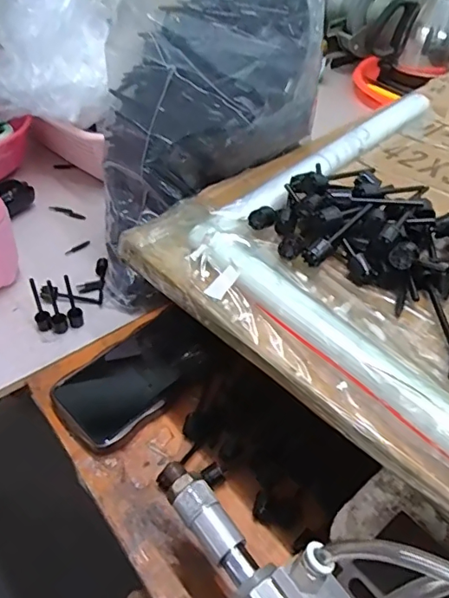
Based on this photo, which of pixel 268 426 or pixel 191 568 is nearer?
pixel 191 568

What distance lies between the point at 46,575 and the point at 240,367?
79.3cm

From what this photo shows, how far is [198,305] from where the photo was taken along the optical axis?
1.078 ft

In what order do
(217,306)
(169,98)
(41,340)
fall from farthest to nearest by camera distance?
(41,340)
(169,98)
(217,306)

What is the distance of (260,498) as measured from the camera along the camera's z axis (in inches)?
14.44

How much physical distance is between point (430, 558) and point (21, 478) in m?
0.931

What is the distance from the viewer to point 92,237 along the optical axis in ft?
1.915

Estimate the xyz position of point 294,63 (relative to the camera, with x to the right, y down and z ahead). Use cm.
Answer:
(5.6, -19.1, 40.1)

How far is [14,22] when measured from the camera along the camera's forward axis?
55.8 cm

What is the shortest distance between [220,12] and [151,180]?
0.503 ft

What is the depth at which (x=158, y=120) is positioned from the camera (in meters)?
0.397

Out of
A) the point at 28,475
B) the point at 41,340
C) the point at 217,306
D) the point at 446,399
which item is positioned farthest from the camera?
the point at 28,475

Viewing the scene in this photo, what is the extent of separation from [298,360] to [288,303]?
35 millimetres

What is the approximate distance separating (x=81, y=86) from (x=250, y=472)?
46.6cm

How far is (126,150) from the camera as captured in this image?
441 mm

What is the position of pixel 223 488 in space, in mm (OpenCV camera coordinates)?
(-2, 138, 376)

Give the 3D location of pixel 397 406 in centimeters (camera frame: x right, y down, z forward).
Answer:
(8.4, 5.3, 25.8)

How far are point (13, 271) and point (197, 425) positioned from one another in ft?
0.865

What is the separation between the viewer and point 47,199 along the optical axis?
63.5 centimetres

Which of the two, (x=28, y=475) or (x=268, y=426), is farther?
(x=28, y=475)

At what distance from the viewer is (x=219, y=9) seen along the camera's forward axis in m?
0.414

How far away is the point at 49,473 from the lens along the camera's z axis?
101.0cm

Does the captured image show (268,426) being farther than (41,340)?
No
